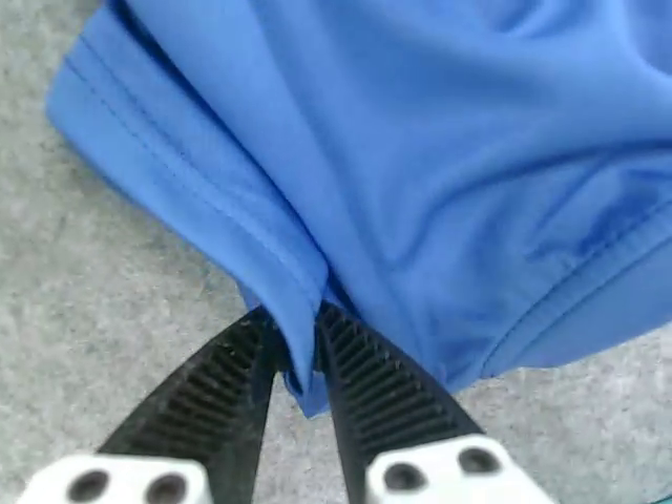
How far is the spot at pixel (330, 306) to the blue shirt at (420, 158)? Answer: They're about 4.8cm apart.
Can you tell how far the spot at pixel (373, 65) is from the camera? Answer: 12.6cm.
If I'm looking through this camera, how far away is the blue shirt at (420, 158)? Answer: It's 13.4cm away.
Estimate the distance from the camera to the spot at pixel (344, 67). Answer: The spot at pixel (344, 67) sits about 12.5cm away.
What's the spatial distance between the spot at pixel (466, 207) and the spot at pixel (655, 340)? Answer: ~9.2cm
